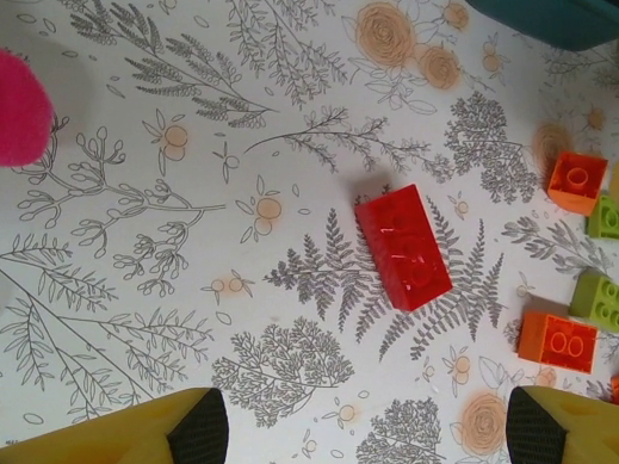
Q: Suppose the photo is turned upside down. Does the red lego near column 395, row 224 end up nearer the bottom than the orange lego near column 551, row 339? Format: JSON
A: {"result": "yes"}
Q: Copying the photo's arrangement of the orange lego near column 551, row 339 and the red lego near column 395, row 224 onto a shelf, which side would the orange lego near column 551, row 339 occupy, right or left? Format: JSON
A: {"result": "right"}
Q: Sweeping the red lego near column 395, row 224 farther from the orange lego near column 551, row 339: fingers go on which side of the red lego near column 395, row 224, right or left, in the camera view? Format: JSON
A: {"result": "right"}
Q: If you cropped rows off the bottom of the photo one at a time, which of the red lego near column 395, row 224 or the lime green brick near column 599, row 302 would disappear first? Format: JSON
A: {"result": "the lime green brick"}
